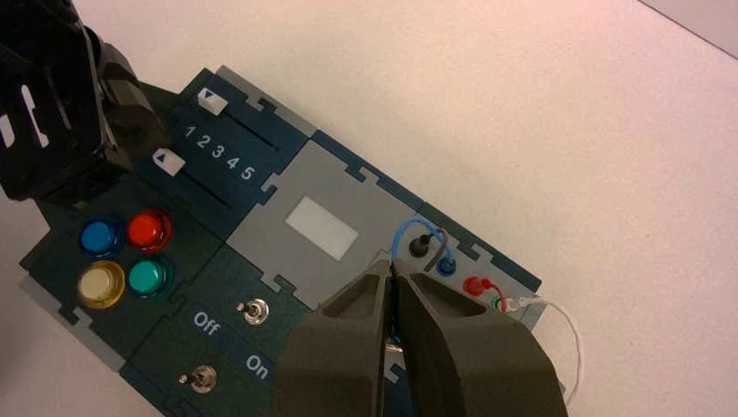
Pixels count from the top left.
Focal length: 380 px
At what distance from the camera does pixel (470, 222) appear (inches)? 14.3 in or so.
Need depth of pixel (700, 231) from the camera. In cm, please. Roughly 36.0 cm.
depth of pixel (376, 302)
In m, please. 0.099 m from the camera.
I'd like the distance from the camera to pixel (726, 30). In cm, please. The camera is 40.7 cm from pixel (726, 30).
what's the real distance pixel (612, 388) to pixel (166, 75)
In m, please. Best guess: 0.525 m.
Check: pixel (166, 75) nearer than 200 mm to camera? no
